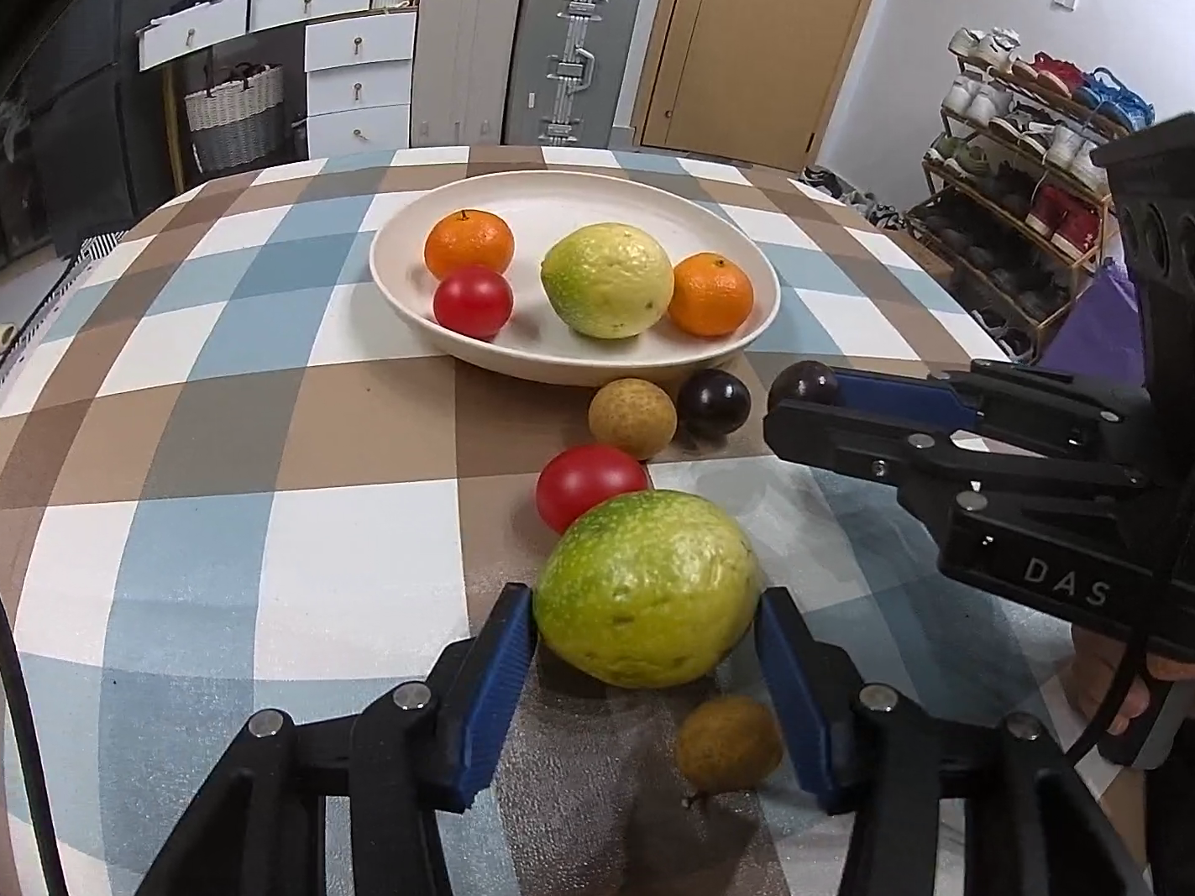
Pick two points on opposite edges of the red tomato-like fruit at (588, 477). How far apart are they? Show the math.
Actual size ≈ 2.9 cm
Edges: (536, 505), (629, 457)
Size in the image = √((629 − 536)² + (505 − 457)²) = 105 px
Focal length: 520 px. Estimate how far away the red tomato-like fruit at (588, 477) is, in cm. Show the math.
Distance from the camera = focal length × actual size ÷ size in the image = 520 × 2.9 ÷ 105 = 14.4 cm
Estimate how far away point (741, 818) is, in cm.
11.0
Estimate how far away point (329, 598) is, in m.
0.125
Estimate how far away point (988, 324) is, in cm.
130.4
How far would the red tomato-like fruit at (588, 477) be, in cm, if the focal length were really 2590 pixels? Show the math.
Distance from the camera = focal length × actual size ÷ size in the image = 2590 × 2.9 ÷ 105 = 71.5 cm
